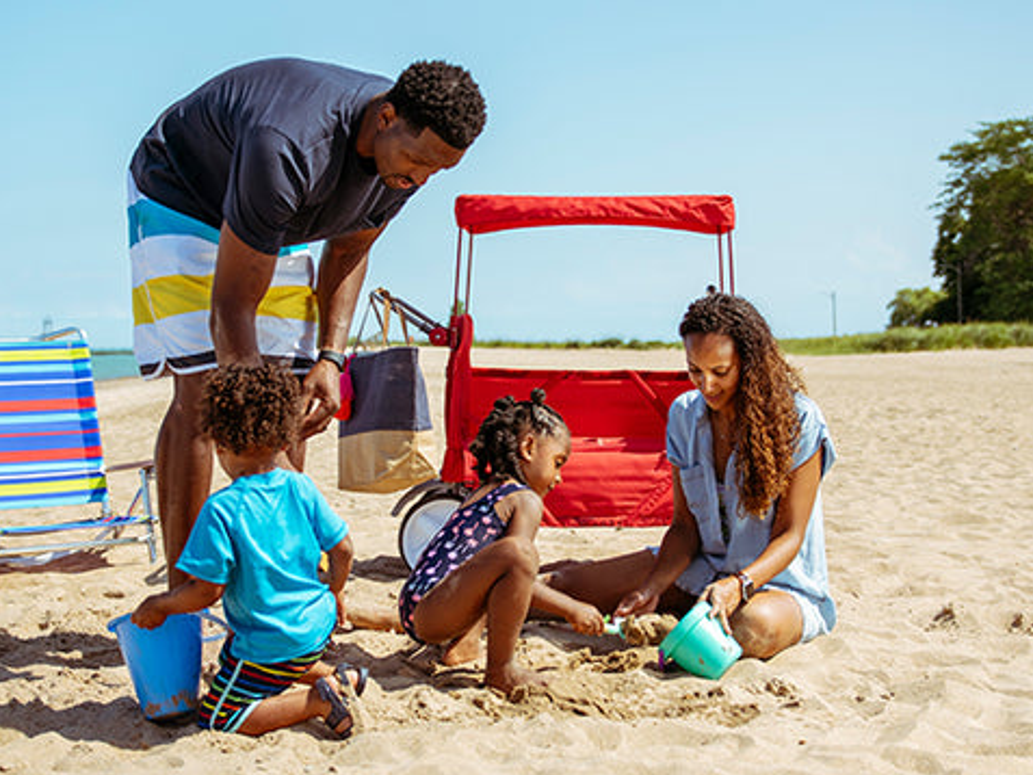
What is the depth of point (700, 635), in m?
2.64
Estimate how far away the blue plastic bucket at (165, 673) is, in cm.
232.4
